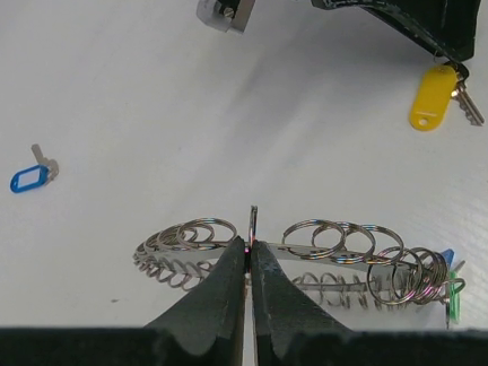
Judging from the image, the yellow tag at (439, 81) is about 49 mm long.
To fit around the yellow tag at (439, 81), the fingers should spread 21 mm.
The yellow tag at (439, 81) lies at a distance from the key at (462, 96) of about 19 mm.
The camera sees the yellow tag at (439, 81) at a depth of 304 mm.
